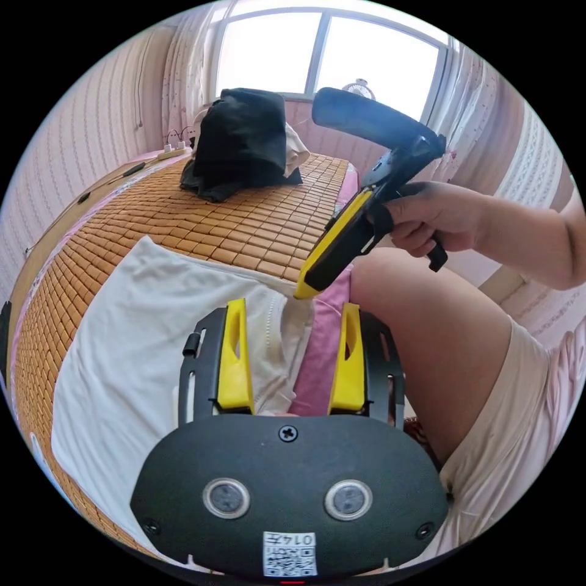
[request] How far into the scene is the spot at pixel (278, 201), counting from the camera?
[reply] 36.4 centimeters.
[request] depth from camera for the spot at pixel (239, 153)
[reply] 29.8 centimeters.
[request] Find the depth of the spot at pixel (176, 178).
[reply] 43.4 centimeters.
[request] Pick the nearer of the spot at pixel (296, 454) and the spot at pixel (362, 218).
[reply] The spot at pixel (296, 454).
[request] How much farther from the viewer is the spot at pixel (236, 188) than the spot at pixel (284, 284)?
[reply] 14.1 centimeters.
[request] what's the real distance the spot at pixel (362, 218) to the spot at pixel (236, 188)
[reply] 38.8 centimeters.
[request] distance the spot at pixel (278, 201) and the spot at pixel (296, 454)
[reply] 42.8 centimeters.
